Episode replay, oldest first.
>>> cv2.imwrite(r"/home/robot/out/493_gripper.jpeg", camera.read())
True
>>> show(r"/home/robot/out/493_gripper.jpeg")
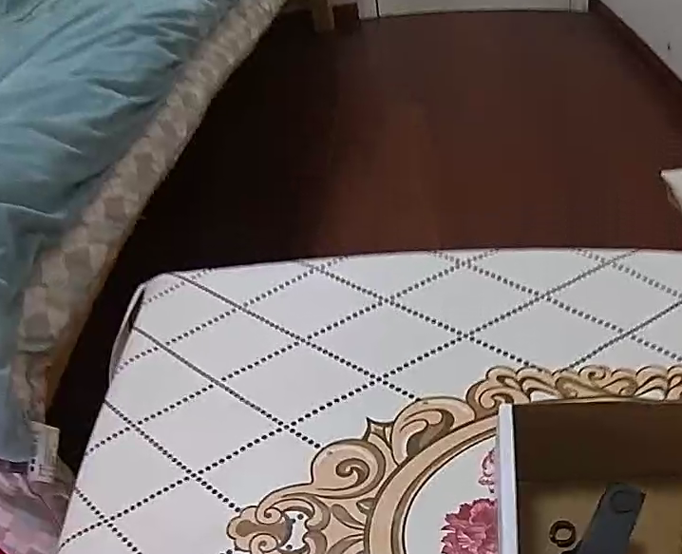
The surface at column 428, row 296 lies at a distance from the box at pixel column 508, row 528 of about 21.6 centimeters.
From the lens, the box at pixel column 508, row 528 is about 20.2 centimeters away.
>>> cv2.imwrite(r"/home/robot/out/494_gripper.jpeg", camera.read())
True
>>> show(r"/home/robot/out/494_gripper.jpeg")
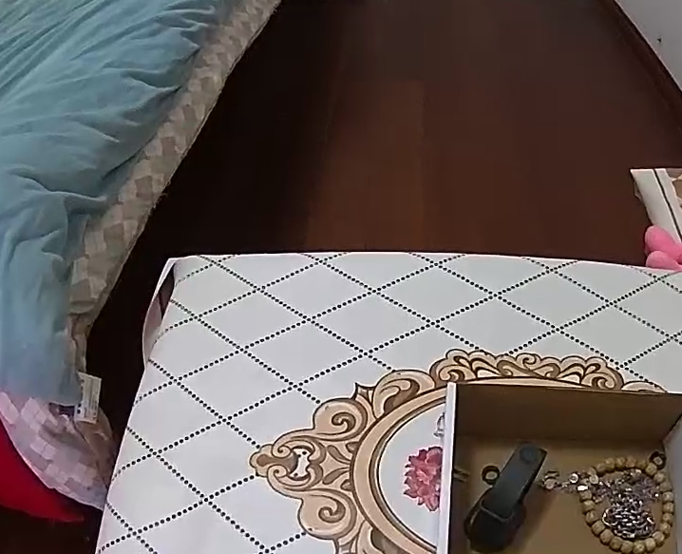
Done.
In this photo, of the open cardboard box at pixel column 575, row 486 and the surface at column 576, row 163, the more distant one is the surface at column 576, row 163.
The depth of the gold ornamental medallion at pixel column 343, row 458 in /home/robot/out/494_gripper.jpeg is 42.0 centimeters.
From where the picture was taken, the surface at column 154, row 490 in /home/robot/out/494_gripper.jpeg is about 41.8 centimeters away.
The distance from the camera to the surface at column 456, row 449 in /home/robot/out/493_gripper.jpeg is 31.1 centimeters.
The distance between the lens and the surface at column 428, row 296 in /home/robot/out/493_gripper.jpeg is 40.2 centimeters.
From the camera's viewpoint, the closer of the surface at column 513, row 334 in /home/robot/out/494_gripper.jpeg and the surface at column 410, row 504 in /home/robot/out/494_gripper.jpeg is the surface at column 410, row 504 in /home/robot/out/494_gripper.jpeg.
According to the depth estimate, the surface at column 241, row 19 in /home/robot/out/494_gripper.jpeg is 108.5 centimeters from the camera.
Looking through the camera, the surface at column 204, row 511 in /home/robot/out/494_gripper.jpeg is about 40.3 centimeters away.
